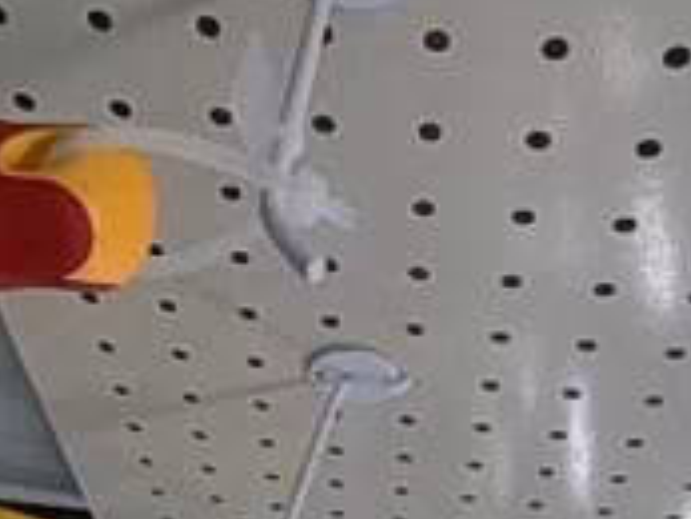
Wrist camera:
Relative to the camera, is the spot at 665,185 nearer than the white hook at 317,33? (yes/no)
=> No
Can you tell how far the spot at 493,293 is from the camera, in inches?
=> 11.0in from the camera.
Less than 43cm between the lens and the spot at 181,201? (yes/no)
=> Yes
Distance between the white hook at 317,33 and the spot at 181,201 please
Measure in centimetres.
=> Roughly 11.3cm.
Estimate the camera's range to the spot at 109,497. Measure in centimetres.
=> The camera is 42.7cm from the spot at 109,497.
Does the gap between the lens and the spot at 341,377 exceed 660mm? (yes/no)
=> No
